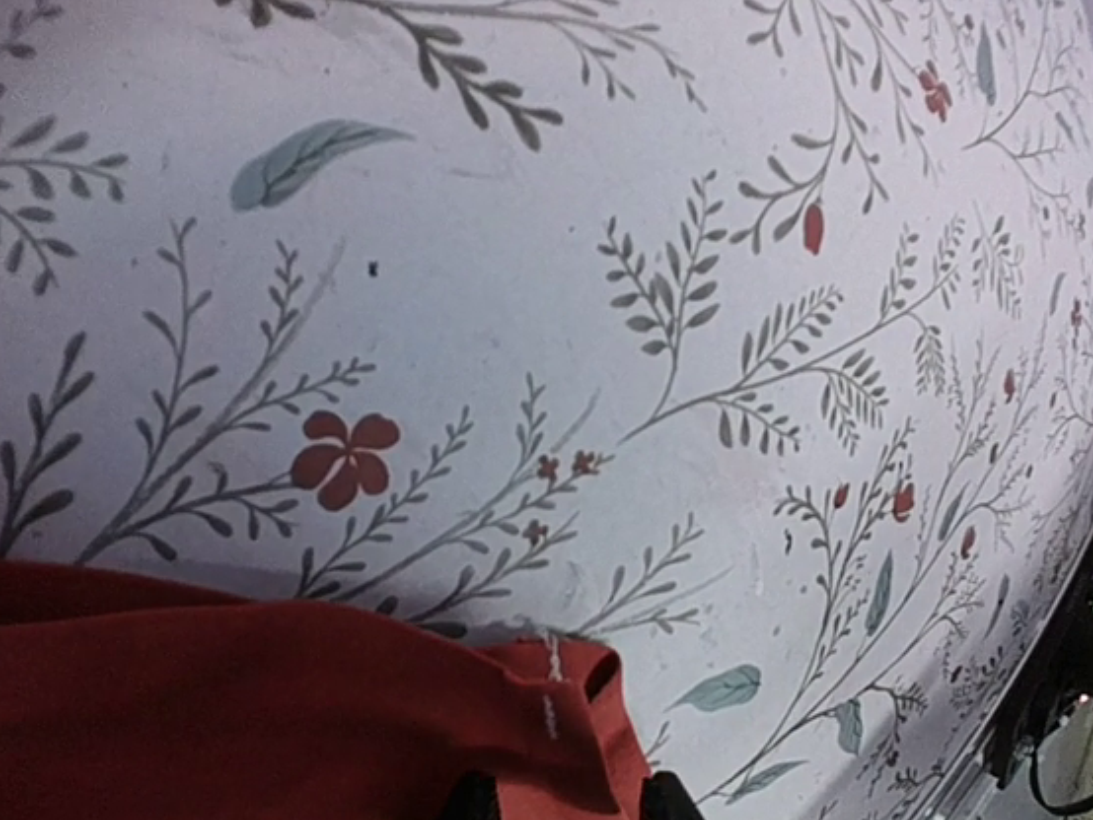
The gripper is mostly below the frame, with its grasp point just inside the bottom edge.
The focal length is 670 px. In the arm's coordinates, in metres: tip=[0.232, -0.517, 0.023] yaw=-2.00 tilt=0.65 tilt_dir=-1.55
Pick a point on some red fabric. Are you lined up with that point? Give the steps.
Red fabric: pixel (182, 763)
Spot straight below the gripper: (542, 774)
Offset right in the image ~ -0.052 m
Offset up in the image ~ 0.018 m
Image right, in the arm's axes = (cos(yaw), sin(yaw)) = (cos(-2.00), sin(-2.00)) = (-0.416, -0.909)
Image up, in the arm's axes = (-sin(yaw), cos(yaw)) = (0.909, -0.416)
Move = offset right * image right + offset up * image up = -0.052 * (-0.416, -0.909) + 0.018 * (0.909, -0.416) = (0.038, 0.040) m
New position = tip + move = (0.232, -0.517) + (0.038, 0.040) = (0.270, -0.477) m
Distance to move = sqrt(0.038**2 + 0.040**2) = 0.055 m
Lined up (within 0.02 m)? 0.055 >= 0.02, so no
